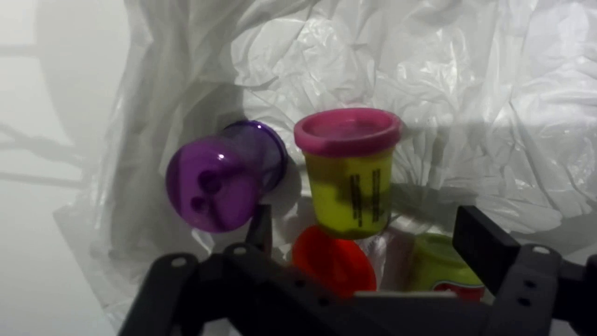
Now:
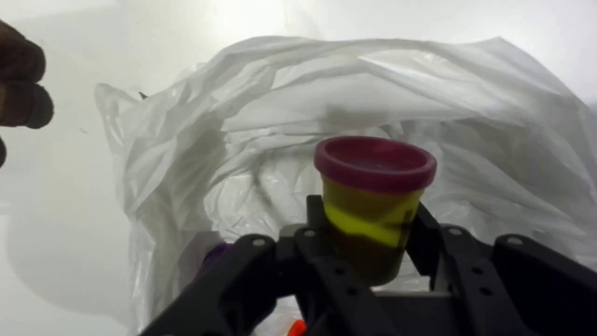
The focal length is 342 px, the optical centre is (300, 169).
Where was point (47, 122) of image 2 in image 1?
out of view
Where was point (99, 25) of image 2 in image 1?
out of view
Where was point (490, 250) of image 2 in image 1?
on the gripper
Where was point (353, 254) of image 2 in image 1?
moved
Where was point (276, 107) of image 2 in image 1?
out of view
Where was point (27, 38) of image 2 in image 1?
out of view
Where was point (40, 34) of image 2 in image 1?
out of view
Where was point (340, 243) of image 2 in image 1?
moved
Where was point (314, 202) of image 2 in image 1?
on the gripper
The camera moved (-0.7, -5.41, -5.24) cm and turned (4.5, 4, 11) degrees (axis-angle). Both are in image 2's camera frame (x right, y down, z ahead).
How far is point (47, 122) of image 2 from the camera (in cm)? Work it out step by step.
Match in image 1: out of view, so can't triangulate
Estimated depth ≈ 24.1 cm
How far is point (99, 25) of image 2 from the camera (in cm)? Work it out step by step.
Match in image 1: out of view, so can't triangulate
Estimated depth ≈ 22.2 cm
